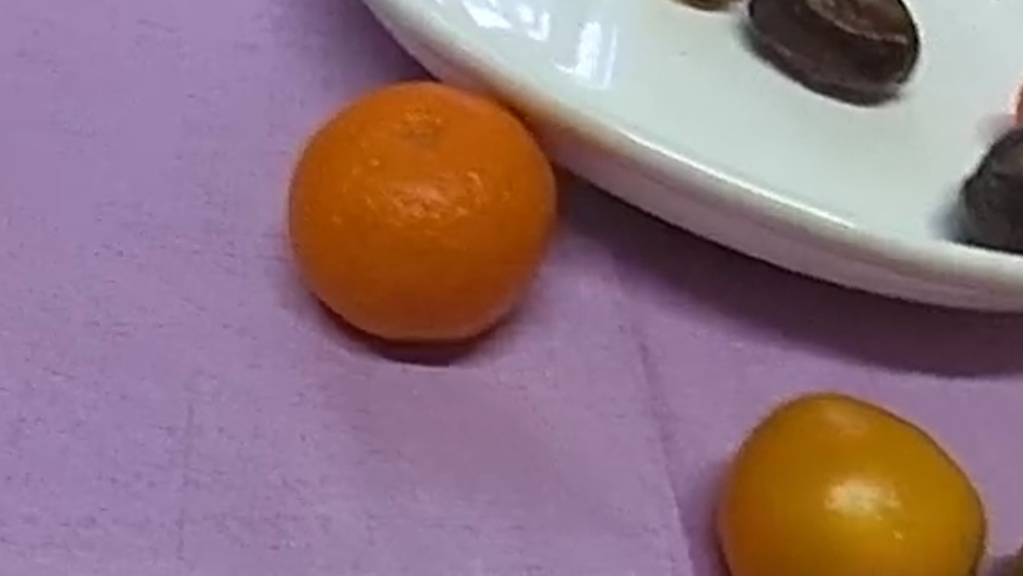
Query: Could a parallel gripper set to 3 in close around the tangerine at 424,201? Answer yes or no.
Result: Yes.
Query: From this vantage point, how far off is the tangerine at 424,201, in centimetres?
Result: 17.2
